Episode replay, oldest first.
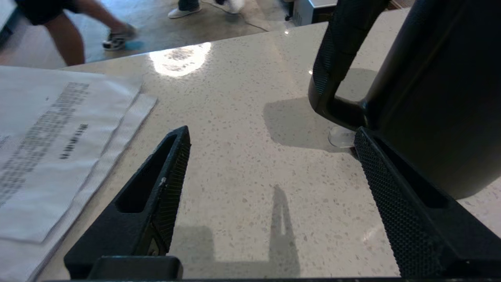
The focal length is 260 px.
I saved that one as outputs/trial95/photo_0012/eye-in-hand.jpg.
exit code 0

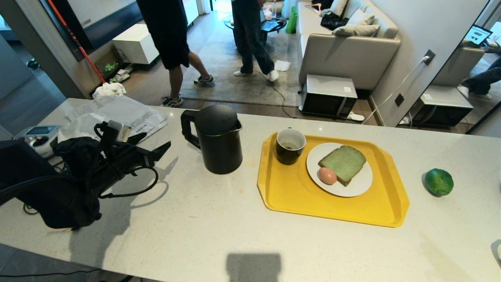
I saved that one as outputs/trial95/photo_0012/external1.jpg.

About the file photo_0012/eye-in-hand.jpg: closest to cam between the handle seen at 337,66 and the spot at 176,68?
handle seen at 337,66
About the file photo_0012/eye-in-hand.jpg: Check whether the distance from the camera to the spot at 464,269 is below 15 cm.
Yes.
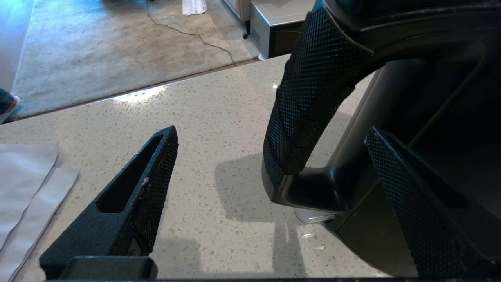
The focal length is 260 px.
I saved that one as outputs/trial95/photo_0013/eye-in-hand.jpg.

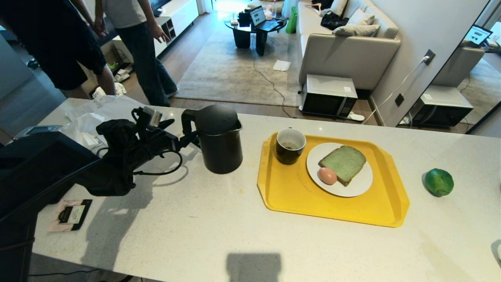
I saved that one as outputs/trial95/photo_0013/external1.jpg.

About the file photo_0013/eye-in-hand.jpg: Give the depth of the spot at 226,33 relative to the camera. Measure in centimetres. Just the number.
183.0
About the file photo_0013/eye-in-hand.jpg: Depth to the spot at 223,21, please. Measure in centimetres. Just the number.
193.1
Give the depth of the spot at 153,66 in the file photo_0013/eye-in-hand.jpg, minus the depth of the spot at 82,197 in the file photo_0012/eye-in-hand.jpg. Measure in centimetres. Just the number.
140.9
